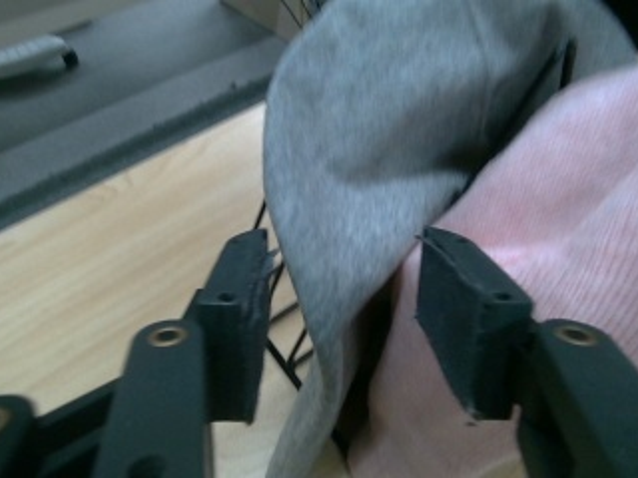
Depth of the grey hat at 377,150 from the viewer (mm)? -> 141mm
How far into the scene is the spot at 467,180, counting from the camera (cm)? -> 17.2cm
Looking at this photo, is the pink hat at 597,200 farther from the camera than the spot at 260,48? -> Nope
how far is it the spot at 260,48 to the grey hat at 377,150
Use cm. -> 161.4cm
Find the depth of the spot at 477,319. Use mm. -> 73mm
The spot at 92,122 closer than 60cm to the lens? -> Nope
